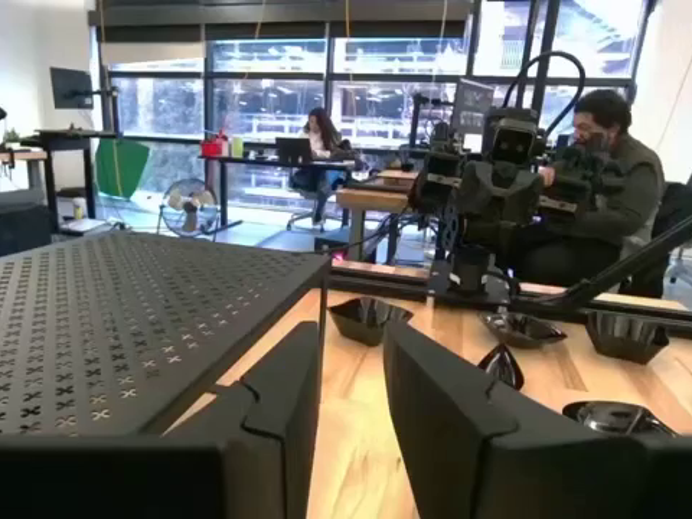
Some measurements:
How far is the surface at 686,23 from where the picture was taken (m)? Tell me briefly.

The surface at 686,23 lies at roughly 3.649 m from the camera.

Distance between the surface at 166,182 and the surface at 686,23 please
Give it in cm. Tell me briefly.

The real-world distance between the surface at 166,182 and the surface at 686,23 is approximately 466.4 cm.

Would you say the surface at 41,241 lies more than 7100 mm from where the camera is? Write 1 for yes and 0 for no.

0

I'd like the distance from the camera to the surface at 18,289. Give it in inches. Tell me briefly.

Along the camera's viewing axis, the surface at 18,289 is 11.2 in out.

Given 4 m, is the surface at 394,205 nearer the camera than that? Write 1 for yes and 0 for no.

1

